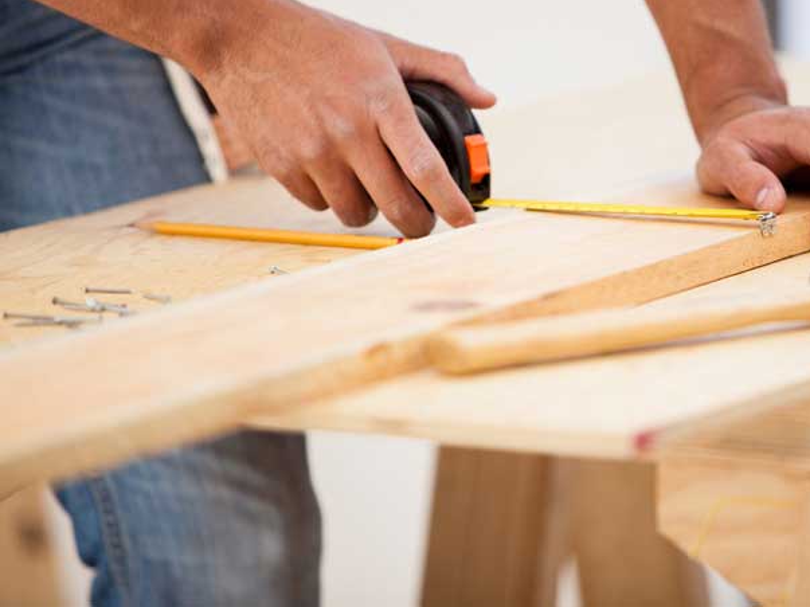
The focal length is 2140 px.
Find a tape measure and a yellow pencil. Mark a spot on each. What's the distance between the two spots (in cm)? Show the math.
Tape measure: pixel (476, 164), depth ≈ 145.1 cm
Yellow pencil: pixel (272, 235), depth ≈ 149.7 cm
Offset across the image ≈ 15.2 cm
Depth offset = 149.7 - 145.1 = 4.6 cm
Distance = √(offset across the image² + depth offset²) = √(15.2² + 4.6²) = 15.9 cm
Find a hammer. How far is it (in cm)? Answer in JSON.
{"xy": [679, 320], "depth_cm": 119.8}
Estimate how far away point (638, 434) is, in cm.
108.1
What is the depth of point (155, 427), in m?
1.083
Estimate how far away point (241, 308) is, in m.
1.239
